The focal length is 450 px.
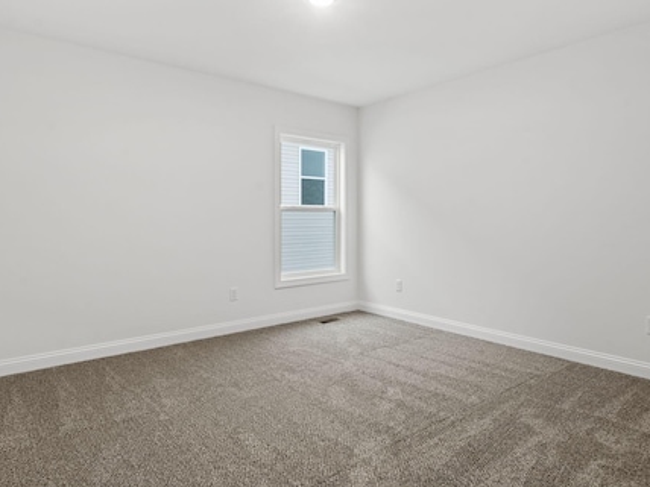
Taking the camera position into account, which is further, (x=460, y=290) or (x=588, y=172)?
(x=460, y=290)

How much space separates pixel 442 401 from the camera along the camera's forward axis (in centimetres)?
276

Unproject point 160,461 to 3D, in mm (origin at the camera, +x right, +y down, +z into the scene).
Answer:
(-742, 987, 2141)

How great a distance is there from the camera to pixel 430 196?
14.8ft

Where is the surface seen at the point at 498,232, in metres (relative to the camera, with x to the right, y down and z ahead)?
(1.54, -0.10, 3.92)

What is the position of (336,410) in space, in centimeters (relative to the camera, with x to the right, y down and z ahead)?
(7, 96, 266)

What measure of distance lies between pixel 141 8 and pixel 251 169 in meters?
1.83

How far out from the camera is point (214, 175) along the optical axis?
4288mm

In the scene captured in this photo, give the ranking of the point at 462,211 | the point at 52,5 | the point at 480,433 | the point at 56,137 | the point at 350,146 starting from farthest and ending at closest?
the point at 350,146
the point at 462,211
the point at 56,137
the point at 52,5
the point at 480,433

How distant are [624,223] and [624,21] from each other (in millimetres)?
1386

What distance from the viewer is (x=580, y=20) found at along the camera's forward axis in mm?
2917

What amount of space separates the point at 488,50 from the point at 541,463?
295 centimetres

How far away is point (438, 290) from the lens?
448 centimetres

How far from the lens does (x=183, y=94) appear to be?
407 centimetres

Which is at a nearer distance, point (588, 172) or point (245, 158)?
point (588, 172)

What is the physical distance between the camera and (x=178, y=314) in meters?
4.13

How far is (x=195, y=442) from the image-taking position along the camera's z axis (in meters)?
2.32

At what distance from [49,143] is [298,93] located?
93.7 inches

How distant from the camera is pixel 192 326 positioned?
4.21 m

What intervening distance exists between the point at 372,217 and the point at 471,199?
136 centimetres

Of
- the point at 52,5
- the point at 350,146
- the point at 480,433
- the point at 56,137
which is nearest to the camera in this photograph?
the point at 480,433

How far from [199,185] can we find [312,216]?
1.40m
